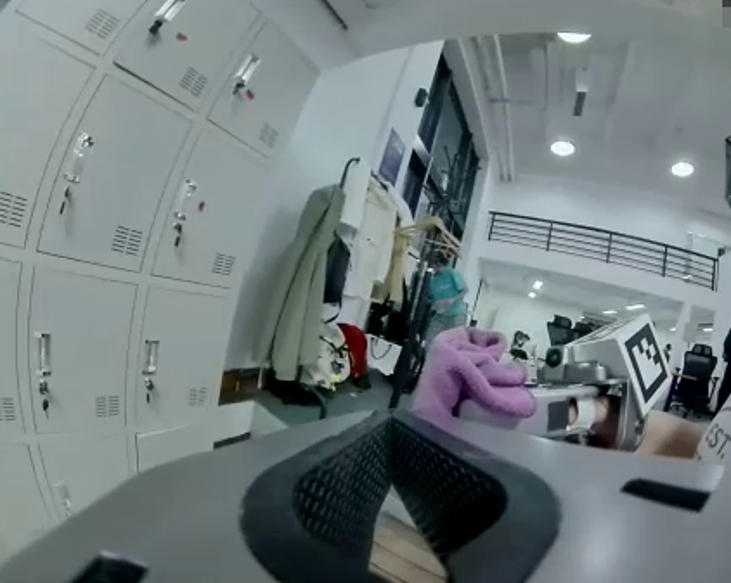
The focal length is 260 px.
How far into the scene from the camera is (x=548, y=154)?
4.75m

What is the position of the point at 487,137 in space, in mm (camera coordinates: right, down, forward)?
(2463, -3187, 4545)

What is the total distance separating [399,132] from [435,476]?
2.59m

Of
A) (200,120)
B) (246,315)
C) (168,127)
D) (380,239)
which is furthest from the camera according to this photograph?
(380,239)

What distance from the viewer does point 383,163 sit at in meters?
2.09

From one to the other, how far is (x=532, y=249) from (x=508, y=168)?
6.938 feet

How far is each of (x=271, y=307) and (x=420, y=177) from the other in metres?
2.87

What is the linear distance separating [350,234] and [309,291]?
434 millimetres

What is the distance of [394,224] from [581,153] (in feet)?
18.95

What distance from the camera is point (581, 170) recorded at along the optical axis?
468.7cm

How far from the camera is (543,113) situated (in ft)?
12.32

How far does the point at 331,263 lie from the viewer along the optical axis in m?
1.45

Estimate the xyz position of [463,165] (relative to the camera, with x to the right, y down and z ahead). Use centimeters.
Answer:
(192.3, -253.8, 467.7)

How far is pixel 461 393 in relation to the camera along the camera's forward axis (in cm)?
14.2

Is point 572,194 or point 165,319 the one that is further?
point 572,194

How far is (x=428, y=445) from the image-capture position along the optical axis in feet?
0.27

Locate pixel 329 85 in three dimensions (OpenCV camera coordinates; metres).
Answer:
(-0.255, -1.338, 1.438)

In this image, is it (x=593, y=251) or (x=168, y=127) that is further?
(x=593, y=251)

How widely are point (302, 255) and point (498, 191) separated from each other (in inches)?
253.75

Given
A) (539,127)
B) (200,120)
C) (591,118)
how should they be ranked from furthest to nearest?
(539,127) → (591,118) → (200,120)

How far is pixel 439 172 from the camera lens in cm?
369.5

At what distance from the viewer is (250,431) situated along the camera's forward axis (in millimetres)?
1427

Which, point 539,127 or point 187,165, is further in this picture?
point 539,127
